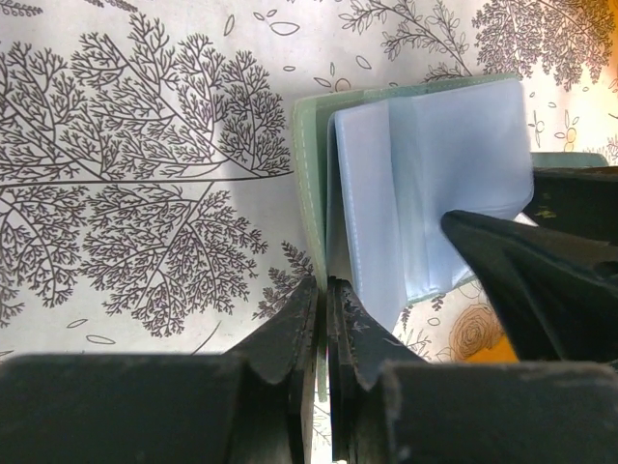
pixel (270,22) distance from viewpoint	15.1 centimeters
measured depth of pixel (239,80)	15.0 centimeters
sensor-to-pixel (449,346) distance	22.7 centimeters
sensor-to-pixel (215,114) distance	14.8 centimeters
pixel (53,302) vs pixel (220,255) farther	Pixel (220,255)
